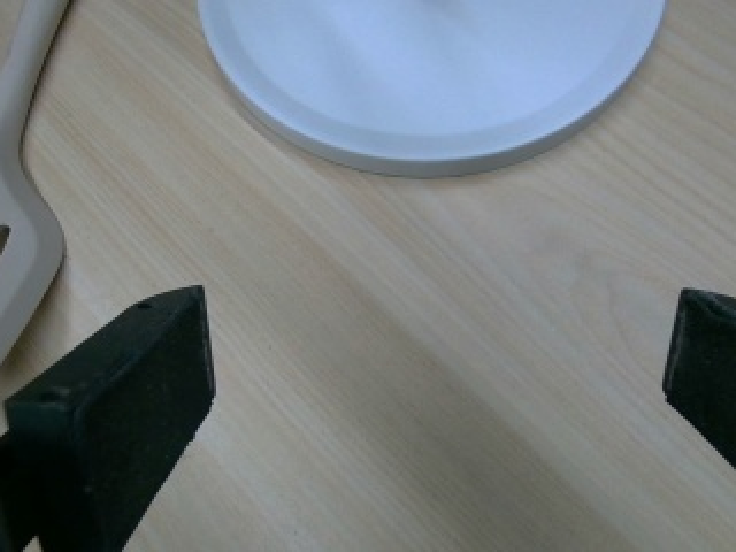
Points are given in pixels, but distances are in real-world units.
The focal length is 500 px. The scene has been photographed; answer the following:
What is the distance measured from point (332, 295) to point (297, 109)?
7.7 centimetres

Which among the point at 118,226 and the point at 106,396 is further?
the point at 118,226

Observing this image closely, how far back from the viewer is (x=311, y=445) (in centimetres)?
17.4

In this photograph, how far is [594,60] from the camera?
19.8 centimetres

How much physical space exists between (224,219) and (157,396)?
0.450 ft

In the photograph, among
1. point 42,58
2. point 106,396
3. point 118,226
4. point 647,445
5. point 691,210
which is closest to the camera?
point 106,396

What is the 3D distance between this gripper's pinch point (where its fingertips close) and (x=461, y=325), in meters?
0.07

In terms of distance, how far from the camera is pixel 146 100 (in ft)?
0.73

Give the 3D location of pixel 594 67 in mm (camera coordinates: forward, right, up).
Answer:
(197, 92, 84)

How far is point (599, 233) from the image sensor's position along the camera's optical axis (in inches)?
7.36

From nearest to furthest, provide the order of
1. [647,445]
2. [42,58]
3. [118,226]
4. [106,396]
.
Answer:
1. [106,396]
2. [647,445]
3. [118,226]
4. [42,58]

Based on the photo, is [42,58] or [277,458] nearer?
[277,458]

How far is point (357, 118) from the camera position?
0.656 feet

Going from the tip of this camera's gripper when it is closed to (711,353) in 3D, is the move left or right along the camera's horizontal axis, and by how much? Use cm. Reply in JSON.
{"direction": "right", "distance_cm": 4.3}

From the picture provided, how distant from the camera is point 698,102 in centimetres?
19.9

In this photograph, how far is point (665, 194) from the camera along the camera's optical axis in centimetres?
18.9

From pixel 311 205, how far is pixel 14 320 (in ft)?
0.37

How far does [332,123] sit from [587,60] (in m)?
0.11

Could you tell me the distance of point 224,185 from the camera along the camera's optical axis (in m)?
0.21

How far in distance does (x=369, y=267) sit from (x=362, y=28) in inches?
4.14

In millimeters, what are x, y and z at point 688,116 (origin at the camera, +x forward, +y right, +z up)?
(198, 132, 66)

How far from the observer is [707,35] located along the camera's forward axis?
208mm

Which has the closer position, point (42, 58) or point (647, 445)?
point (647, 445)

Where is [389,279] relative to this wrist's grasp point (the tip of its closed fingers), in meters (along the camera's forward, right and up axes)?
(0.078, -0.006, 0.005)

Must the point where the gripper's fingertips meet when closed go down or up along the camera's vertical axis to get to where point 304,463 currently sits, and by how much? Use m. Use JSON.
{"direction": "down", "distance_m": 0.058}

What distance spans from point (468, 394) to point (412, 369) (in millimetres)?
21

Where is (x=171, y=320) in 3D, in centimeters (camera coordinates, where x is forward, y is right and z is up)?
(8.0, -3.1, -0.7)
